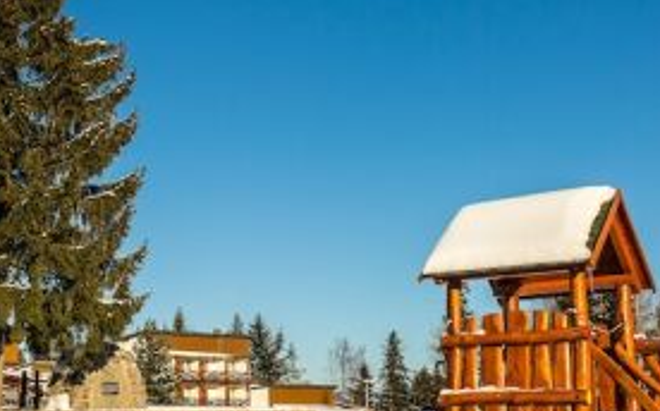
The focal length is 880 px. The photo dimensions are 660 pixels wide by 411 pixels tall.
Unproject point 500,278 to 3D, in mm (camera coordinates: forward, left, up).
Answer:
(10441, -1968, -861)

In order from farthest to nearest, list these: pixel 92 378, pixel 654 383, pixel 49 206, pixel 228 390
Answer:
pixel 228 390, pixel 92 378, pixel 49 206, pixel 654 383

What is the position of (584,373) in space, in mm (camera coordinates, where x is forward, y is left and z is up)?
(9055, -2552, -1711)

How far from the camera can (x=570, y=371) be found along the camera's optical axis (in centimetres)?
914

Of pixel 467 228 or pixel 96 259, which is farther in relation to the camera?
pixel 96 259

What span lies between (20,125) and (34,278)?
479 centimetres

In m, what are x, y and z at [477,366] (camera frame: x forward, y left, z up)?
(9.90, -1.63, -1.80)

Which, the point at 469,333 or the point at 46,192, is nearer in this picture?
the point at 469,333

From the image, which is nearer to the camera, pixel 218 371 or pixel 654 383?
pixel 654 383

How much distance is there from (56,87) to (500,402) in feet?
72.2

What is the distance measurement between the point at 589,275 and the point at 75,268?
1880 centimetres

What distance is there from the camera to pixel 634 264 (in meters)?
11.5

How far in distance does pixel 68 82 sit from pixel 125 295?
7.01 meters

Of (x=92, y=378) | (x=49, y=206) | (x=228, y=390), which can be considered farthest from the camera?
(x=228, y=390)

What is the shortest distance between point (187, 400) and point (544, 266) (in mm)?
59317

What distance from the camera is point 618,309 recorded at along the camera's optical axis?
11822 mm

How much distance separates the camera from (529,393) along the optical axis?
9.19 m

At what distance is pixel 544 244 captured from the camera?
31.9 feet

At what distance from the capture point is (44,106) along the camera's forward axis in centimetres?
2751

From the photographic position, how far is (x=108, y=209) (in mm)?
27830

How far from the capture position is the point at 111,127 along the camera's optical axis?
2824cm

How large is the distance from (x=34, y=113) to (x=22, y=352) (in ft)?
27.2

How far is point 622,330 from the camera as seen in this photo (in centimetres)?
1053
